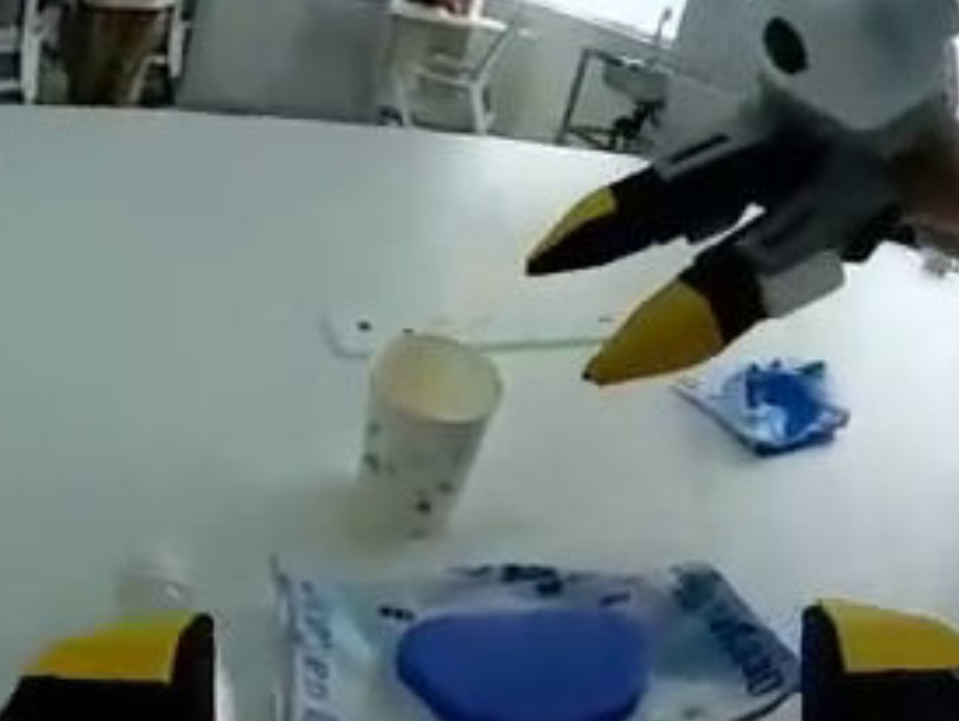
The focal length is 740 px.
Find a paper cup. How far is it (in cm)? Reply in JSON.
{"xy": [435, 390], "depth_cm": 38.0}
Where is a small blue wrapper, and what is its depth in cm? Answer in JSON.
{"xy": [771, 404], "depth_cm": 56.2}
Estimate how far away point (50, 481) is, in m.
0.308
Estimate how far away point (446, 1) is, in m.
3.586
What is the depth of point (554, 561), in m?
0.366
